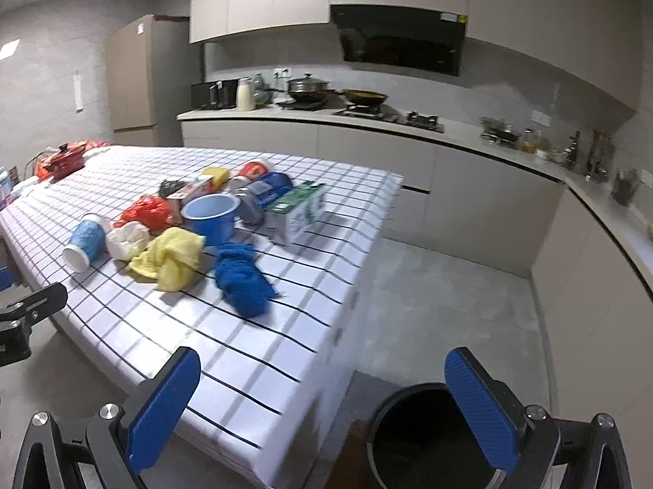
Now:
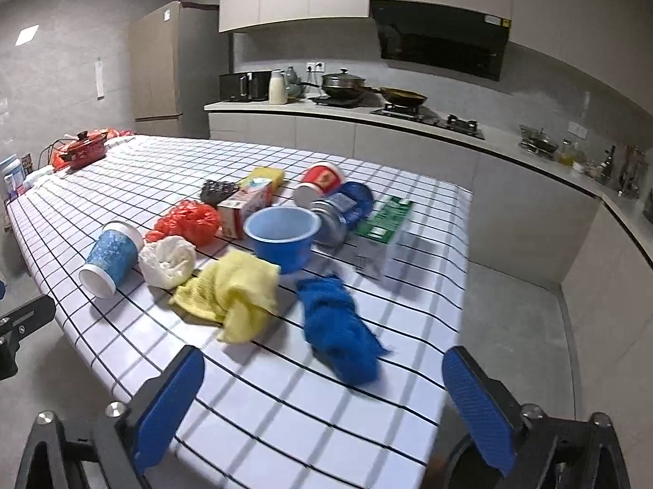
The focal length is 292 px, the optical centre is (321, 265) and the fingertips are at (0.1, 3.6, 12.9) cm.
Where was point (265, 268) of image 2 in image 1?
[193, 238]
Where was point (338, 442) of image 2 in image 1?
[227, 357]
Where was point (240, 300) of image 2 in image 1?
[171, 259]
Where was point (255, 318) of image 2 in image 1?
[183, 273]
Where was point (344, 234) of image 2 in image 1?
[260, 212]
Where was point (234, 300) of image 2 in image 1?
[166, 259]
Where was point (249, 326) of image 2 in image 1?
[178, 278]
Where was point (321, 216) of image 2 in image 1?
[241, 199]
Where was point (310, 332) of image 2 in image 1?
[218, 279]
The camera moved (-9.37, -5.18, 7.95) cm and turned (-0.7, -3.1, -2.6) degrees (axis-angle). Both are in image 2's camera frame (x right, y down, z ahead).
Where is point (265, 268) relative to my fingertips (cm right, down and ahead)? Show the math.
Same point in image 1: (193, 238)
Lens distortion: too large to triangulate
Depth by eye ≈ 28.8 cm
Right of the camera = (x − centre x) × depth / focal length = (265 − 321) × 28.8 / 292 = -5.5 cm
Down from the camera = (y − centre y) × depth / focal length = (268 − 265) × 28.8 / 292 = 0.3 cm
Offset = (right, down, depth) − fingertips = (-5.5, 0.3, 28.8) − (0.1, 3.6, 12.9) = (-5.6, -3.3, 15.9) cm
Is that point where the fingertips would close? no
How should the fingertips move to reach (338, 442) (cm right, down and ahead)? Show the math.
Same point in image 1: (227, 357)
Lens distortion: too large to triangulate
Depth by eye ≈ 19.0 cm
Right of the camera ≈ 1.2 cm
Down from the camera ≈ 13.4 cm
Offset = (right, down, depth) − fingertips = (1.2, 13.4, 19.0) − (0.1, 3.6, 12.9) = (1.1, 9.8, 6.1) cm
Is that point where the fingertips would close? no
